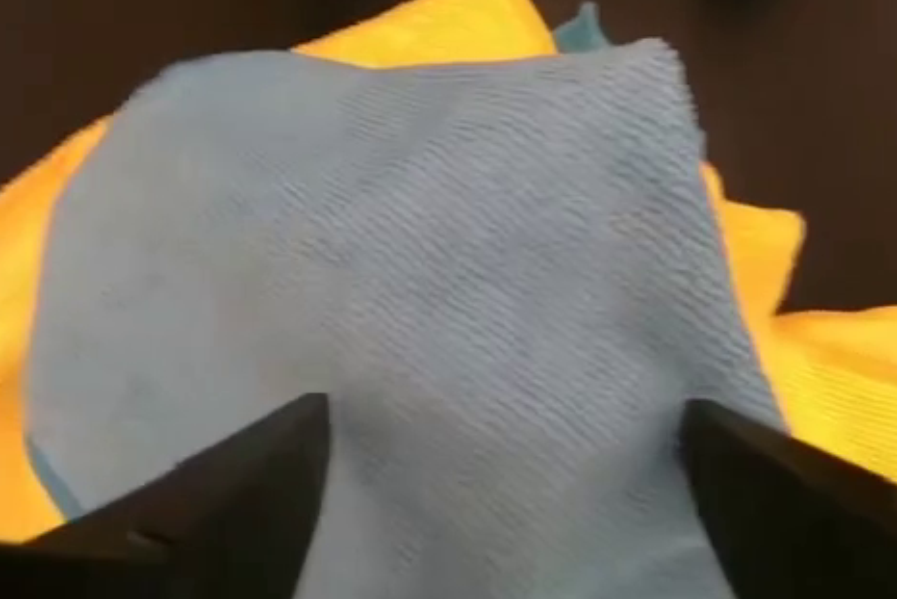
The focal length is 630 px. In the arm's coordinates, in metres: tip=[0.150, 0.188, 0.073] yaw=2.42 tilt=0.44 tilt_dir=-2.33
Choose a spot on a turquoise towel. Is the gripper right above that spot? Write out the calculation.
Turquoise towel: pixel (414, 268)
Spot straight below the gripper: (514, 418)
Offset right in the picture ≈ -0.017 m
Offset up in the picture ≈ 0.026 m
Picture right, in the arm's axes = (cos(yaw), sin(yaw)) = (cos(2.42), sin(2.42)) = (-0.751, 0.661)
Picture up, in the arm's axes = (-sin(yaw), cos(yaw)) = (-0.661, -0.751)
Move = offset right * picture right + offset up * picture up = -0.017 * (-0.751, 0.661) + 0.026 * (-0.661, -0.751) = (-0.004, -0.031) m
New position = tip + move = (0.150, 0.188) + (-0.004, -0.031) = (0.146, 0.157) m
Distance to move = sqrt((-0.004)^2 + (-0.031)^2) = 0.031 m
Lined up (within 0.02 m)? 0.031 >= 0.02, so no
